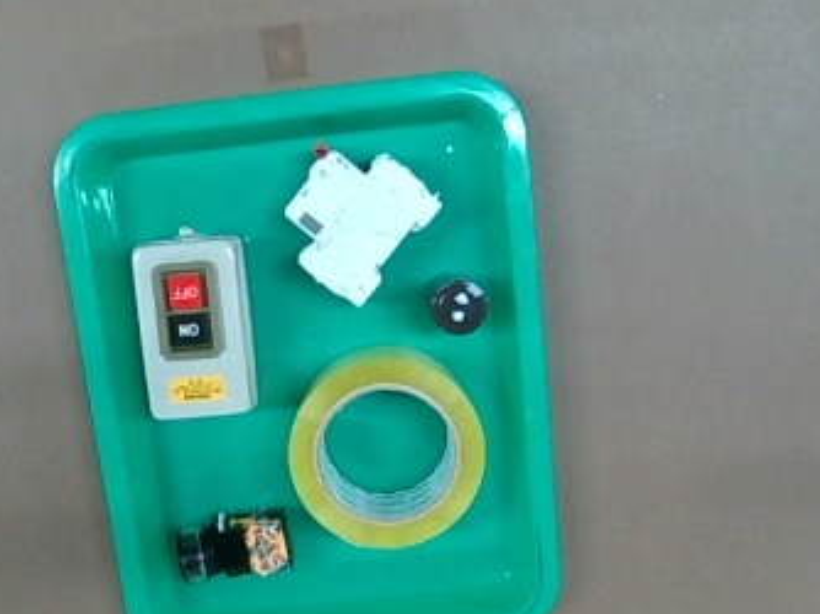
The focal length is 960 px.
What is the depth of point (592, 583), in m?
0.60
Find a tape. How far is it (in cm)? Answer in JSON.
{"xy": [403, 519], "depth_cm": 54.9}
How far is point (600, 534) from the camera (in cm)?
59.8
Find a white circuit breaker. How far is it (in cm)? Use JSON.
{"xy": [192, 288], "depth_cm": 51.6}
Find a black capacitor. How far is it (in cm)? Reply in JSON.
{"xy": [460, 305], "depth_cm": 51.8}
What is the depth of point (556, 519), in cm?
56.8
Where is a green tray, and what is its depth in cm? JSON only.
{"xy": [202, 165], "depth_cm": 55.2}
